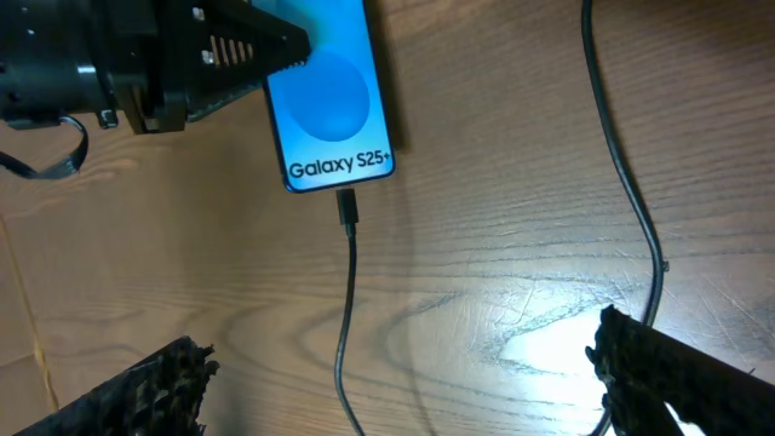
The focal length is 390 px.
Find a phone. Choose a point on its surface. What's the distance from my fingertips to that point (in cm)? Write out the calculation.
Where the fingertips would meet: at (383, 360), depth ≈ 9.5 cm
Phone: at (323, 95), depth ≈ 23.6 cm
Forward = object depth - fingertip depth = 23.6 - 9.5 = 14.1 cm
Right of the fingertips ≈ -3.6 cm
Down from the fingertips ≈ -10.8 cm
Distance = √(forward² + right² + down²) = √(14.1² + (-3.6)² + (-10.8)²) = 18.1 cm
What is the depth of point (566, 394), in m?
0.250
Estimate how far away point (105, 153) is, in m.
0.496
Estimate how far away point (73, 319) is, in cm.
64.7
